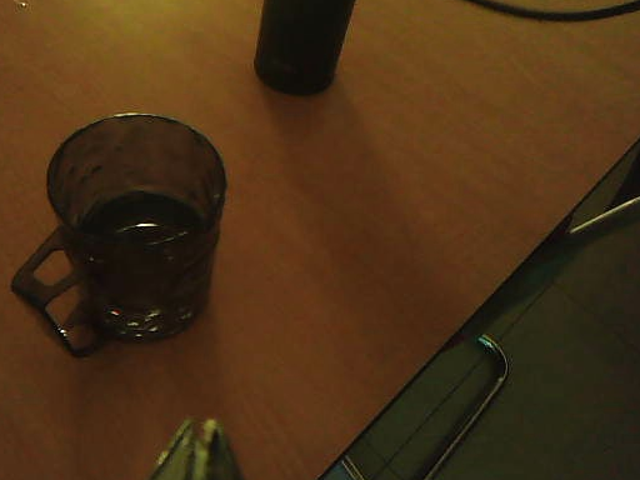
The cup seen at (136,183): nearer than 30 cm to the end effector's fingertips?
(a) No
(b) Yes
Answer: b
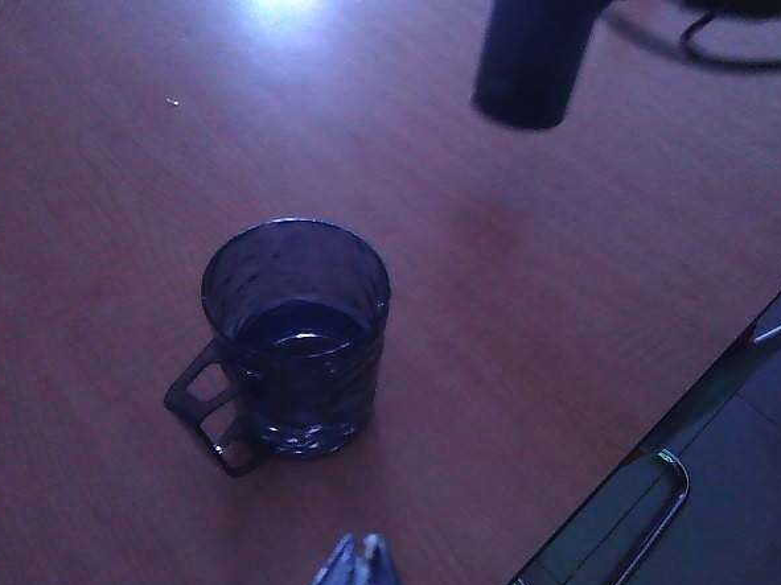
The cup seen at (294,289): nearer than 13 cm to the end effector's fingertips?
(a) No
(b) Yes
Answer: a
